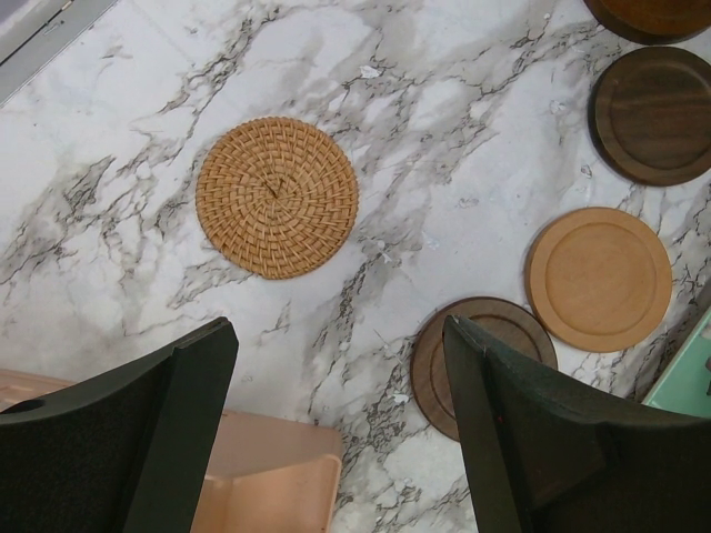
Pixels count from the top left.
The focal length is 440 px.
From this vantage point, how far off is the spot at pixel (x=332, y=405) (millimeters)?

266 mm.

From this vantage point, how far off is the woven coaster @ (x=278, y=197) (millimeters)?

264 mm.

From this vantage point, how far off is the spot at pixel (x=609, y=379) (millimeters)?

269 mm.

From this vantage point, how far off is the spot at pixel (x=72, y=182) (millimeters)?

269 mm.

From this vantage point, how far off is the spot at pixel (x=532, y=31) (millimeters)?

278 mm.

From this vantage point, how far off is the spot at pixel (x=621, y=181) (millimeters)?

275 mm.

